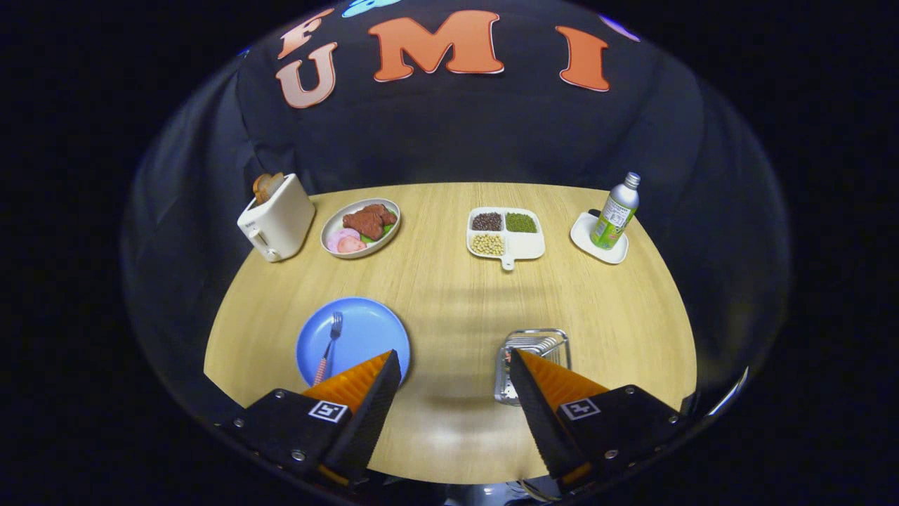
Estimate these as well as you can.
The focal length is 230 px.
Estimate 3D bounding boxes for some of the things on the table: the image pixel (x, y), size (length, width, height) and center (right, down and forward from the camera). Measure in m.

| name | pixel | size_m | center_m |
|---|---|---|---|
| white divided tray | [517, 245] | [0.146, 0.136, 0.019] | [0.110, -0.020, 0.431] |

